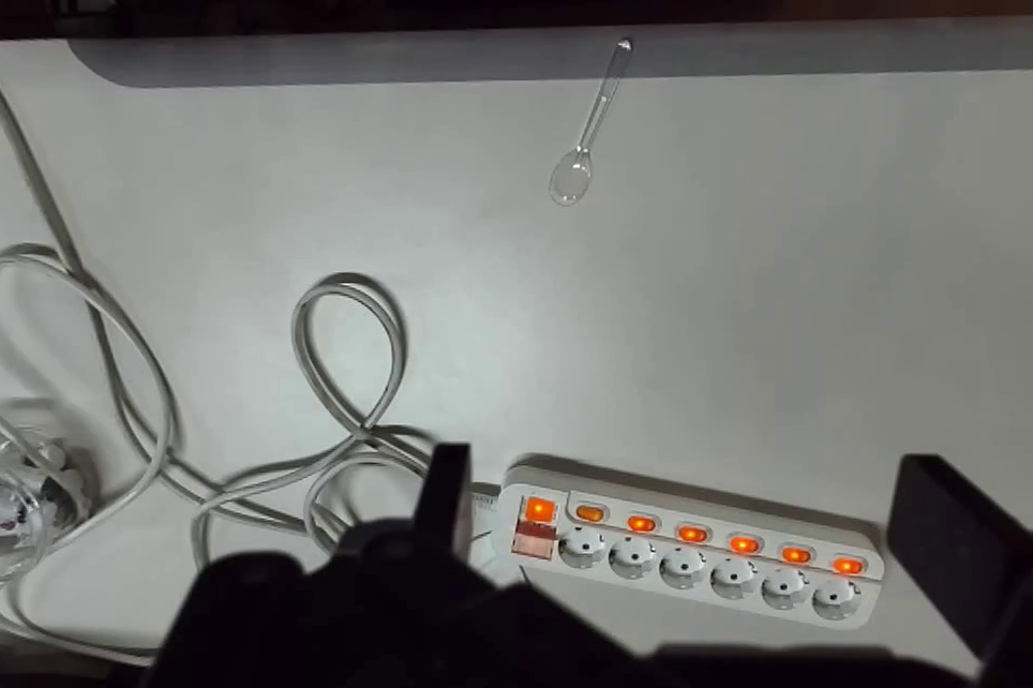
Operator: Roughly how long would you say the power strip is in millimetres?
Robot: 314
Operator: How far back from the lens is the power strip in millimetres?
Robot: 638
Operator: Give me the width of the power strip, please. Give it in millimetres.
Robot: 89
